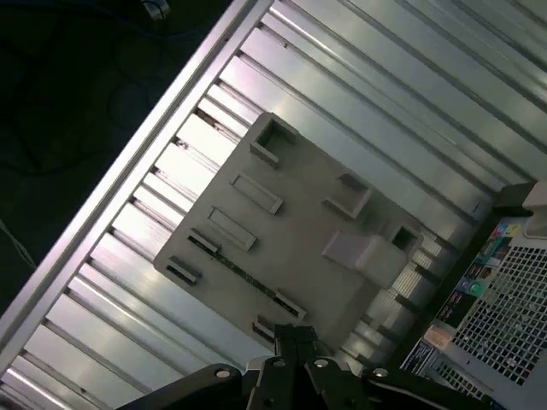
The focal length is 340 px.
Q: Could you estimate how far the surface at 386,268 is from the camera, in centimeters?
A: 22.7
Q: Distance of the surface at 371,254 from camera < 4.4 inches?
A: nope
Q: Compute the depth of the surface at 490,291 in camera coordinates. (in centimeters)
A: 31.0
